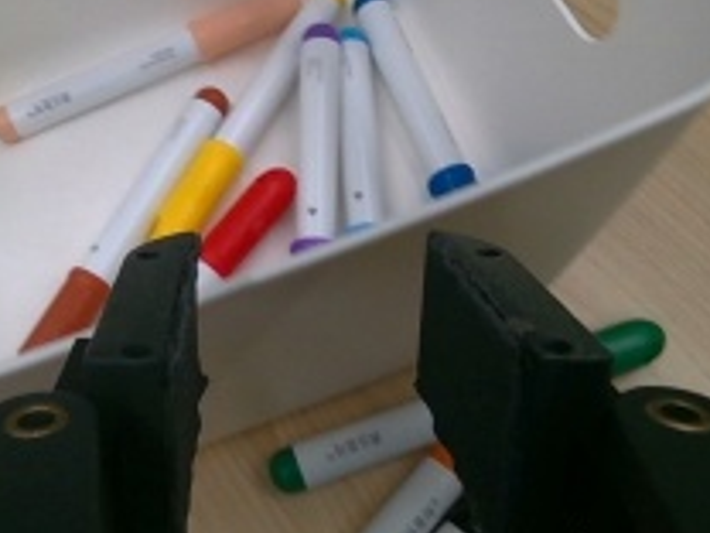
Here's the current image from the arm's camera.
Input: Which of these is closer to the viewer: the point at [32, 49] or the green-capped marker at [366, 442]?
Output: green-capped marker at [366, 442]
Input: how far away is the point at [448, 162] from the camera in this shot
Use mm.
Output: 271
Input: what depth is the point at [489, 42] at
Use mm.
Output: 253
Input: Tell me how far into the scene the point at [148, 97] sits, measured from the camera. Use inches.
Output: 11
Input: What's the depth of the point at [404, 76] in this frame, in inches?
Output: 11
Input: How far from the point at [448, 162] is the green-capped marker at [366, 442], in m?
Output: 0.10
